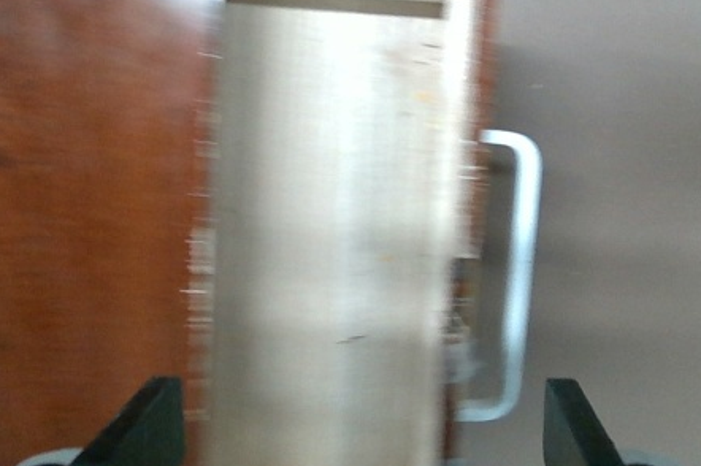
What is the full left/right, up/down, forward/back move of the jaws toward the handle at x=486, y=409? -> 58 millimetres right, 98 millimetres down and 189 millimetres forward from the fingertips.
